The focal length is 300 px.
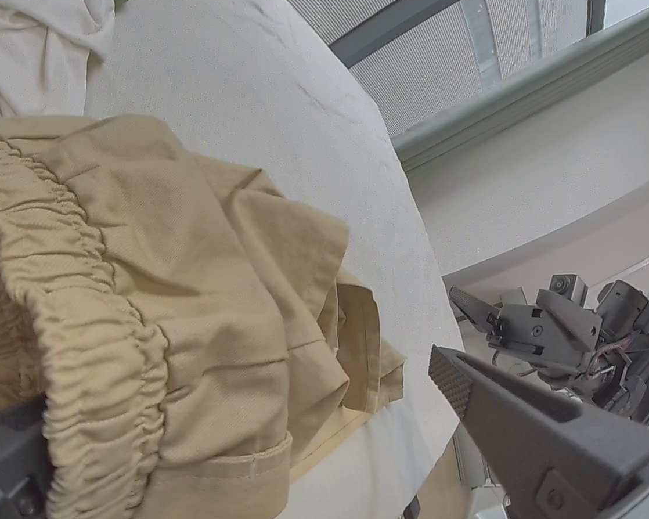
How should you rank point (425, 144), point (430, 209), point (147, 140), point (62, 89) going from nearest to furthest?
1. point (147, 140)
2. point (62, 89)
3. point (425, 144)
4. point (430, 209)

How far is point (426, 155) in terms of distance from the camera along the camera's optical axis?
6.208 feet

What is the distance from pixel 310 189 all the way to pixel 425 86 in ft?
4.967

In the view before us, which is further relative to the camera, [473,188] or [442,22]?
[473,188]

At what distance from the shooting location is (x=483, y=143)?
1.883 meters

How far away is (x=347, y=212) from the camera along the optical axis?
519 mm

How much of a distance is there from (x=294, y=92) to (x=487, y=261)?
1858 mm

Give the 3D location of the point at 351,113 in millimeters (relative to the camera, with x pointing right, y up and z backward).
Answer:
(92, 446, -861)

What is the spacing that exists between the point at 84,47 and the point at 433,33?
1.585 meters

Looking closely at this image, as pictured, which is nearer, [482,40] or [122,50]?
[122,50]

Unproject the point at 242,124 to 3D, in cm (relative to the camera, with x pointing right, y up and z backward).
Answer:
(-9.8, 16.3, -33.1)

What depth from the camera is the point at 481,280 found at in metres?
2.383

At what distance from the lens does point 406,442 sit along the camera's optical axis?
1.430 feet

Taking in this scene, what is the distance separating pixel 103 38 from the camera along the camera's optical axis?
0.153m

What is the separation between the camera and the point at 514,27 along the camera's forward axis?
1.193 metres

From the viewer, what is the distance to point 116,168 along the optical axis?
88 mm

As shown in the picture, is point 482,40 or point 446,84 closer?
point 482,40

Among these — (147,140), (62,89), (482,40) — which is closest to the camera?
(147,140)

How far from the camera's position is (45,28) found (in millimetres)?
99

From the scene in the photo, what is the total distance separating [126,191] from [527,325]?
1.092ft

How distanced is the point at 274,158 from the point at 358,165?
14.30 inches

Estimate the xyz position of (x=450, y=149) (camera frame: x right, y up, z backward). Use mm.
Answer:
(865, 706, -1875)

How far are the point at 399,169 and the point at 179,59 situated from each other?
1.092 m
